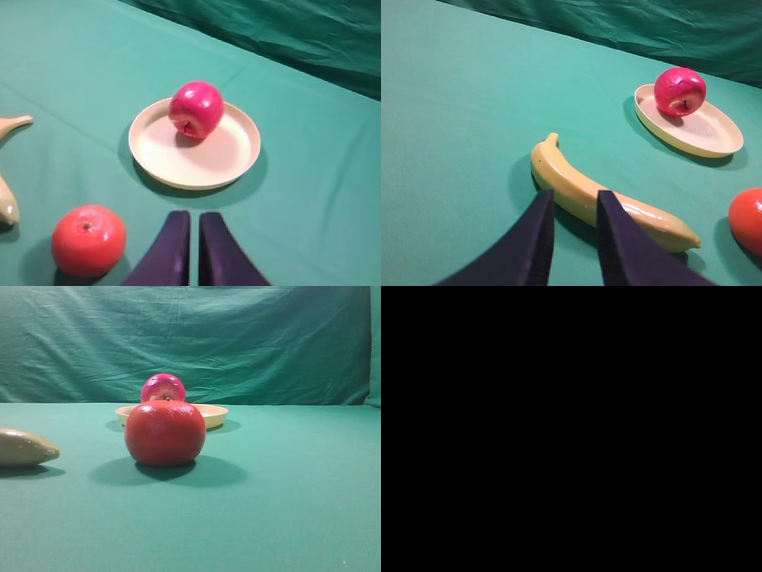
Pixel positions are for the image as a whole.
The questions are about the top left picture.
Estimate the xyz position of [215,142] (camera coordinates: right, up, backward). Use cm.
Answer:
(3.3, 0.1, -55.9)

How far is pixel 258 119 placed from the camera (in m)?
0.610

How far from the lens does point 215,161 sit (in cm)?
53.8

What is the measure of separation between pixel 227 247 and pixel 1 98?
1.957 ft

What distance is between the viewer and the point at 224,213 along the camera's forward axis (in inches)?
19.44

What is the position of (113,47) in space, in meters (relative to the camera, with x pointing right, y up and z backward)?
(-0.137, 0.169, -0.723)

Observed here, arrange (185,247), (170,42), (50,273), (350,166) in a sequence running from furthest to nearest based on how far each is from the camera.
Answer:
(170,42) → (350,166) → (50,273) → (185,247)

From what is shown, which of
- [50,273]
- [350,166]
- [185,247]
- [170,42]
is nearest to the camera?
[185,247]

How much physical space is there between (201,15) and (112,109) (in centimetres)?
27.7

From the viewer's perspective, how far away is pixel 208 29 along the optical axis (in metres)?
0.773

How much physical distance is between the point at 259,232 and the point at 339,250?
0.296 feet

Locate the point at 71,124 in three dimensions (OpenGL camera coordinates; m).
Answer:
(-0.167, 0.025, -0.580)

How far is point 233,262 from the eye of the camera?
90mm

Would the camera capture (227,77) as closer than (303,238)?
No

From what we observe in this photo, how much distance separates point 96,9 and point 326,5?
0.437 m

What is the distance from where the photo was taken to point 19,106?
1.968ft

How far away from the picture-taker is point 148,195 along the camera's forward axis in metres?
0.503

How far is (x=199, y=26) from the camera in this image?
780 mm

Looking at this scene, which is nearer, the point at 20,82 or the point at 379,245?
the point at 379,245

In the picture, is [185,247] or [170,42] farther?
[170,42]

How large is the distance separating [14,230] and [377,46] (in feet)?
1.840

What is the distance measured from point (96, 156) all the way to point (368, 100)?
0.430 meters

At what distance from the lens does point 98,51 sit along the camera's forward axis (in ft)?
2.331
